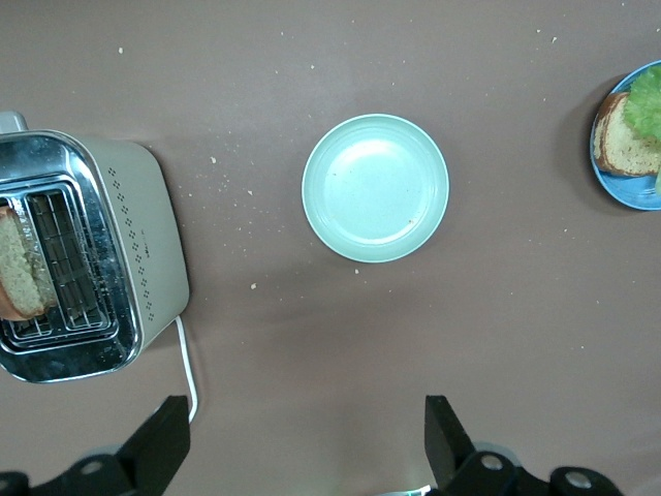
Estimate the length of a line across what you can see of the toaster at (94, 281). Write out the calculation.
Real span ≈ 24.4 cm
Edges: (94, 137), (94, 374)
Apparent span = 374 - 137 = 237 px
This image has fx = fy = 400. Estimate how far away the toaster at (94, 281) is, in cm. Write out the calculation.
Depth = focal length * real span / apparent span = 400 * 24.4 / 237 = 41.2 cm
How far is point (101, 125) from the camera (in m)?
0.534
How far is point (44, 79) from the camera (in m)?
0.521
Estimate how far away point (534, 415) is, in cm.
64.6
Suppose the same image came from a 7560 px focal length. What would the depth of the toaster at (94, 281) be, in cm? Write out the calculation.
Depth = focal length * real span / apparent span = 7560 * 24.4 / 237 = 778.3 cm
